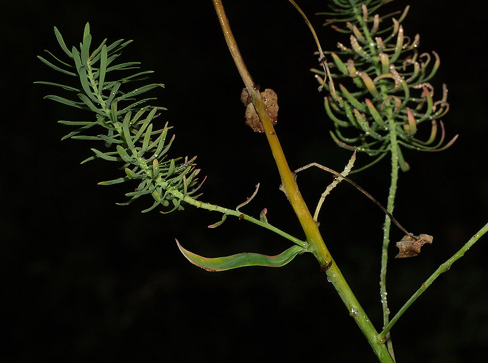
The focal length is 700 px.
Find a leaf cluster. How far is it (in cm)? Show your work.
Pixel: (122, 120)
Edge pixels: (56, 29), (180, 208)
Span in pixels = sqrt((180 - 56)**2 + (208 - 29)**2) = 218 px
Physical span ~ 5.7 cm
Distance = focal length * physical span / span in pixels = 700 * 5.7 / 218 = 18.3 cm
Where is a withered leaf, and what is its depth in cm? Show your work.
Pixel: (269, 106)
Edge pixels: (249, 126), (273, 90)
Span in pixels = sqrt((273 - 249)**2 + (126 - 90)**2) = 43 px
Physical span ~ 1.2 cm
Distance = focal length * physical span / span in pixels = 700 * 1.2 / 43 = 19.5 cm
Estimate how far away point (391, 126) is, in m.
0.222
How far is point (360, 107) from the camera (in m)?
0.223
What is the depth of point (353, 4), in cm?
23.7
